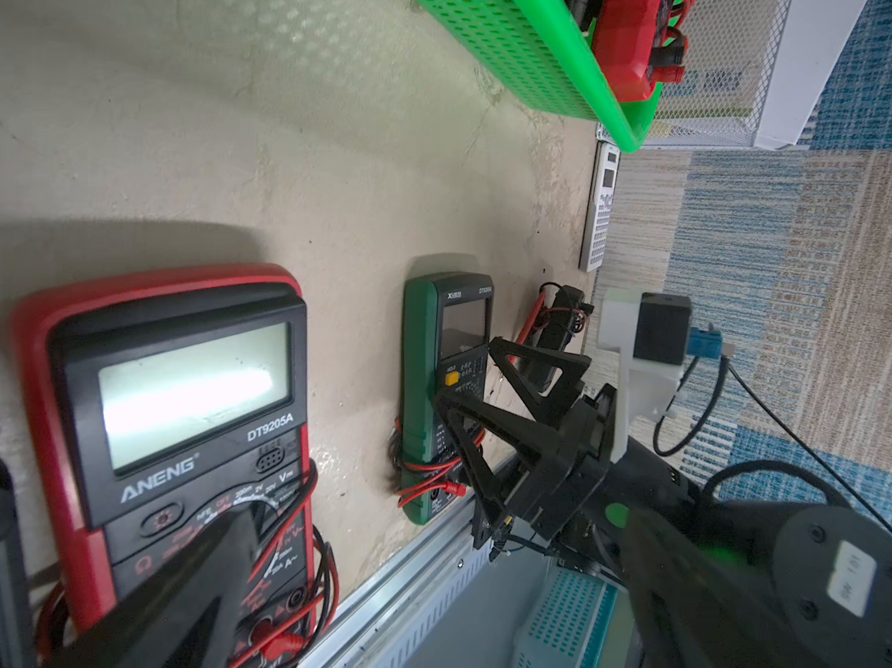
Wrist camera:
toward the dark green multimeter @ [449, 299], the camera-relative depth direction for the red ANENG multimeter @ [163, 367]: farther
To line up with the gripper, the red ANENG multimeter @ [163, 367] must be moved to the right in this image.
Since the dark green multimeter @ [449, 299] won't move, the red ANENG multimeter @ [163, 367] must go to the right in the image to meet it.
